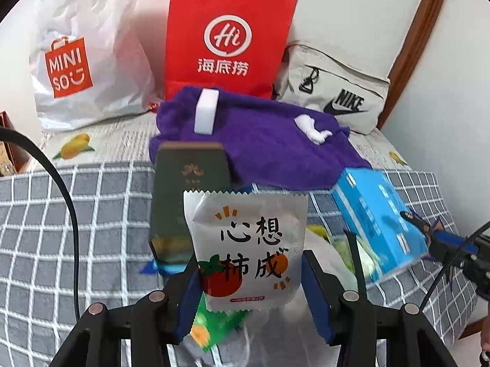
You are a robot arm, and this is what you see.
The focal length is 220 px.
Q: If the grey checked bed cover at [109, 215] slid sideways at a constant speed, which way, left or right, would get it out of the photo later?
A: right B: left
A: A
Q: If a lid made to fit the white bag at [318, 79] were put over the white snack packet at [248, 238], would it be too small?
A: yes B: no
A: B
